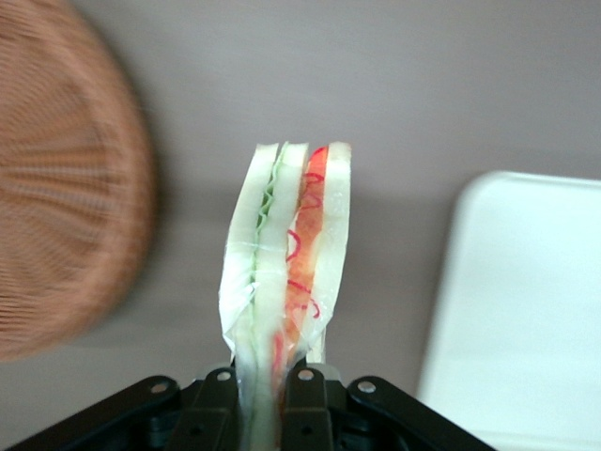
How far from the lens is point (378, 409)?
0.324 ft

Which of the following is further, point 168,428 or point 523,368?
point 523,368

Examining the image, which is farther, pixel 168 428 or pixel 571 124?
pixel 571 124

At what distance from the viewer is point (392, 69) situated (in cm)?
27.1

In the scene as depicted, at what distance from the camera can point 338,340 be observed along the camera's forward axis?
1.081ft

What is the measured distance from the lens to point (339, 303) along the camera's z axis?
1.049ft

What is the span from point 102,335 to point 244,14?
0.979 feet

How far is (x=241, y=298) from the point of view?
12.8cm

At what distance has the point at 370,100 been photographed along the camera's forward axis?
27.7cm

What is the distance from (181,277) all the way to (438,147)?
0.781 ft

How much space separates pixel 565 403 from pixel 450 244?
196 mm

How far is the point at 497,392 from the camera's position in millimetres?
338

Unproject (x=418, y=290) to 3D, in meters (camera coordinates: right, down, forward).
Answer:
(0.100, 0.052, 0.316)

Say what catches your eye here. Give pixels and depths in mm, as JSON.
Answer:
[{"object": "basket", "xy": [66, 197], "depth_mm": 285}, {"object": "sandwich", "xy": [286, 249], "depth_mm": 137}, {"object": "tray", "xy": [521, 301], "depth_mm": 314}]

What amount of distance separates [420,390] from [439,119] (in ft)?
0.799

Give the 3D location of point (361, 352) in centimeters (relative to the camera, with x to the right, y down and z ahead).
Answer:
(5.3, 11.2, 33.2)

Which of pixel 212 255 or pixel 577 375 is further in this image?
pixel 577 375

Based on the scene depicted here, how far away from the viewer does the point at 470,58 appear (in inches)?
10.58
